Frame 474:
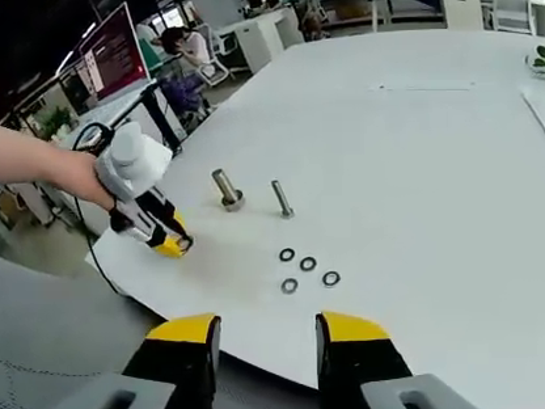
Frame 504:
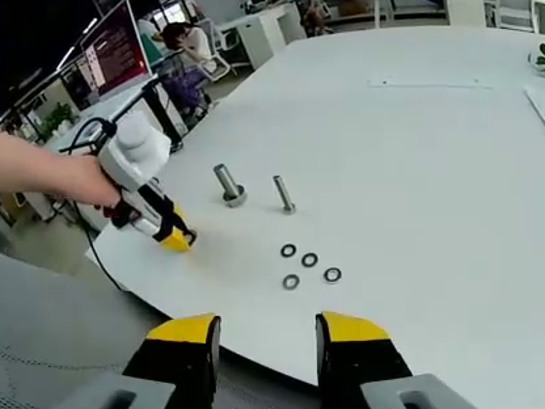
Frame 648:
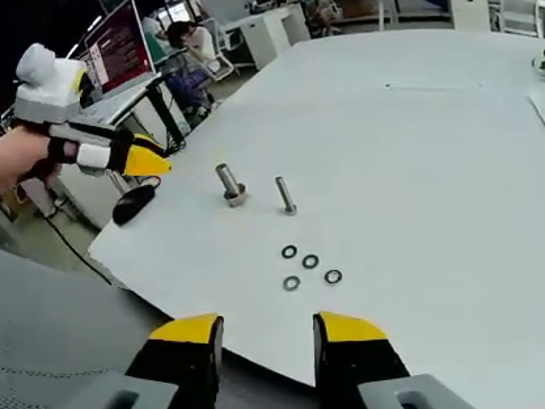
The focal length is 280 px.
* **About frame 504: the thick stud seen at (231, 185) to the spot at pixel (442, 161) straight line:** 0.31 meters
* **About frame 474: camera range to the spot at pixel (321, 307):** 0.26 meters
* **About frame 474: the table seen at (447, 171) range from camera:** 0.32 meters
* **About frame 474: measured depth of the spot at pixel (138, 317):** 0.32 meters
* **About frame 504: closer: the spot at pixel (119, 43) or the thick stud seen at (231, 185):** the thick stud seen at (231, 185)
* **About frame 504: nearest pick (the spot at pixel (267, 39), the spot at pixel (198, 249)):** the spot at pixel (198, 249)
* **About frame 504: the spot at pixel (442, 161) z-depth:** 0.33 meters
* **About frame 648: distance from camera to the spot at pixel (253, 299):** 0.29 meters
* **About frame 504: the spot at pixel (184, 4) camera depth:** 4.21 meters
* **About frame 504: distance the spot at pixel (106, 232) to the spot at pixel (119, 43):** 0.58 meters
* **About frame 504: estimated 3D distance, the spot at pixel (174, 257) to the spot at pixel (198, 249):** 0.04 meters
